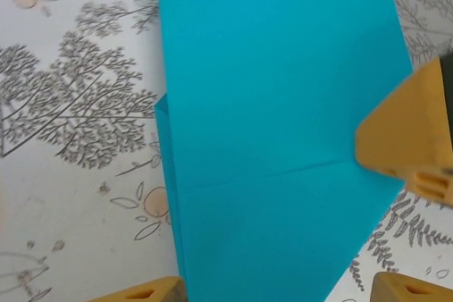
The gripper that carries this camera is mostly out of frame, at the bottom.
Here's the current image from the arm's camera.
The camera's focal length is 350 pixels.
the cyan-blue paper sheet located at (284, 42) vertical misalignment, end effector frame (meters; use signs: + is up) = 0.05
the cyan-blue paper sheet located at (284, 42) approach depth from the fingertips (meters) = 0.08
